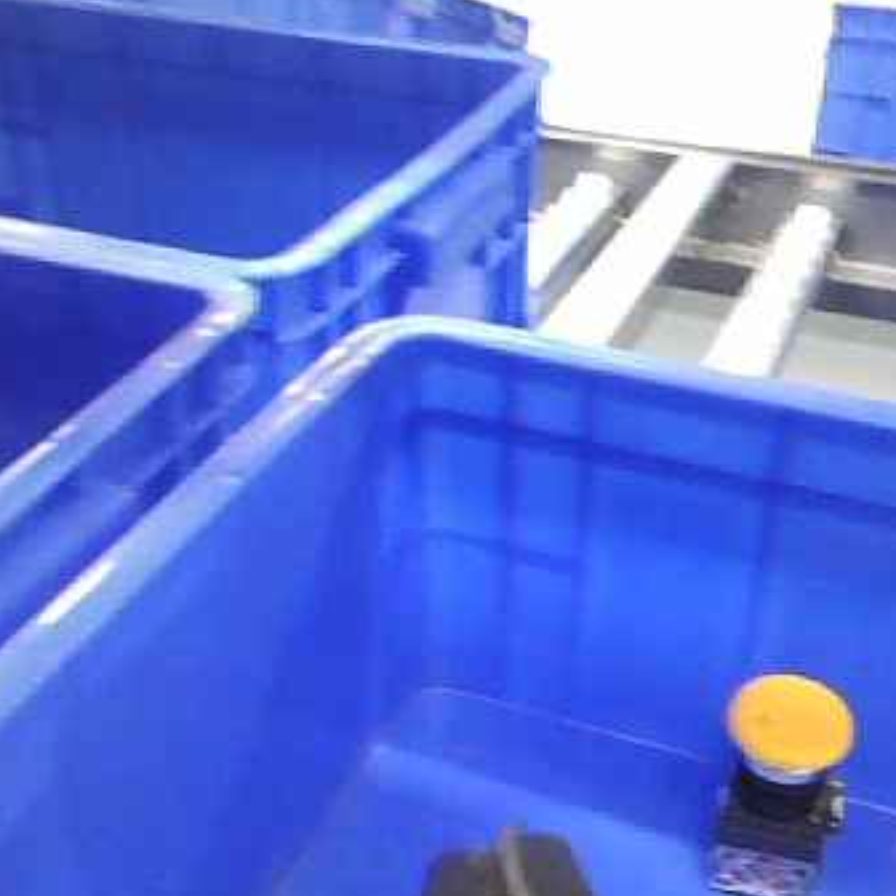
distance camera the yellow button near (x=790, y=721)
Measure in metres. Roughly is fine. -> About 0.41 metres
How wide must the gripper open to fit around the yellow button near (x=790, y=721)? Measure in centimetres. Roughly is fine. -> About 4 centimetres
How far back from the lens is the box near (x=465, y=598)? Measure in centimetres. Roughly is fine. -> About 50 centimetres
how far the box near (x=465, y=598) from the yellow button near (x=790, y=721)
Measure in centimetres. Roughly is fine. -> About 14 centimetres
